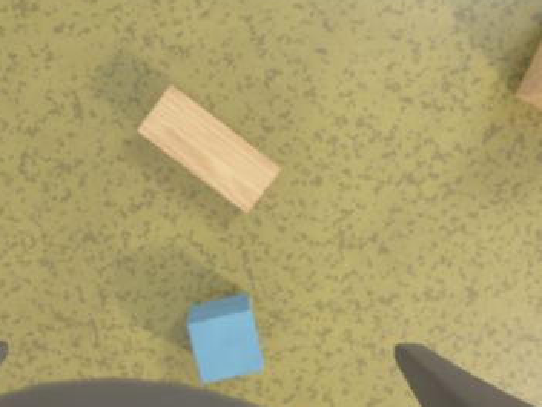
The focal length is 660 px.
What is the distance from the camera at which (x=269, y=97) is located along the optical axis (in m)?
0.418

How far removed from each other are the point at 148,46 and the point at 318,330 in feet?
0.701

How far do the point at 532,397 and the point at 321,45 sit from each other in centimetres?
27.2

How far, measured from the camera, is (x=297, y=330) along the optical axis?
0.438 metres

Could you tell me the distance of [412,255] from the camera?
1.431 ft

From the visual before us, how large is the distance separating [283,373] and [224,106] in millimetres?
180

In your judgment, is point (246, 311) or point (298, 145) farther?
point (298, 145)

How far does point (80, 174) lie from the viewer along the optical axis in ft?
1.367

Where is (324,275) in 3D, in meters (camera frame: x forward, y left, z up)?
(0.434, -0.035, -0.047)

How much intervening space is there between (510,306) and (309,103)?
188 mm

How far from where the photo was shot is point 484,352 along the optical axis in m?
0.447

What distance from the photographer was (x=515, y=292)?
0.443 m

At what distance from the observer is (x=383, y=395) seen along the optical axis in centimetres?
44.7

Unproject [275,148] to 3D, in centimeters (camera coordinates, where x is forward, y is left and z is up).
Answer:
(42.2, -0.3, 3.5)

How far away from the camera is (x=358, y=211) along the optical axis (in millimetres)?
430
